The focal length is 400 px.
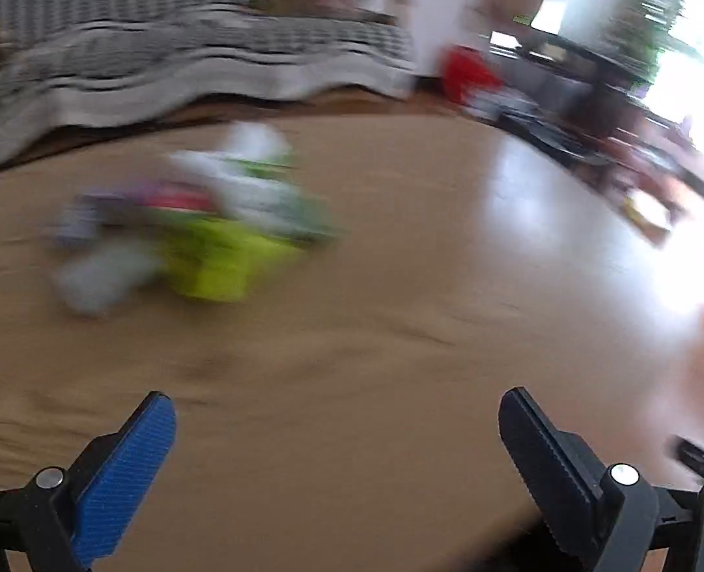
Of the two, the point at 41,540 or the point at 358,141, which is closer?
the point at 41,540

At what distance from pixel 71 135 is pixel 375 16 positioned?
41.16 inches

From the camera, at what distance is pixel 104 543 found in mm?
59

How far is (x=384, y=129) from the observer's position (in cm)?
55.6

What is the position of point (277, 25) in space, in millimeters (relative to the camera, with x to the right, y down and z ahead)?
(-200, -728, 942)

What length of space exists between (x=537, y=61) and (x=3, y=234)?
2.954m

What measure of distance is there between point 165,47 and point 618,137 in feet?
5.901

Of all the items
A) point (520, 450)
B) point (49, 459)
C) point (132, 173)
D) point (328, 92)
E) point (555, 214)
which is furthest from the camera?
point (328, 92)

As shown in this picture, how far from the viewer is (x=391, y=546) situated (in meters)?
0.176

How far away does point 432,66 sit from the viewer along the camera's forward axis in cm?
218.6

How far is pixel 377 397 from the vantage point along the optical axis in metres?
0.244

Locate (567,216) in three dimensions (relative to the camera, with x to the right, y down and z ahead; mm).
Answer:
(279, -88, 461)

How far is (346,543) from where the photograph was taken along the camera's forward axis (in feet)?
0.573

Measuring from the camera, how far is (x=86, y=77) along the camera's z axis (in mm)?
703

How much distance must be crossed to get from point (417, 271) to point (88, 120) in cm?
89.1

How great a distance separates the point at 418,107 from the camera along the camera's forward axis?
2.008 metres

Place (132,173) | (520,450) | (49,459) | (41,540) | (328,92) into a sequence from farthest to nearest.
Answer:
(328,92), (132,173), (49,459), (520,450), (41,540)

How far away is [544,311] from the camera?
1.067 ft

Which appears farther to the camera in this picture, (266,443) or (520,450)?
(266,443)

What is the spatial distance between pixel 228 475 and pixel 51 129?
0.955 meters

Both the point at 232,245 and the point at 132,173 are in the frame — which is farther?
the point at 132,173

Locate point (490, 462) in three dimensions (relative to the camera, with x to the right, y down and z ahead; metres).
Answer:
(0.085, 0.107, 0.218)

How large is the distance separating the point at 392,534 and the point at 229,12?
5.166ft
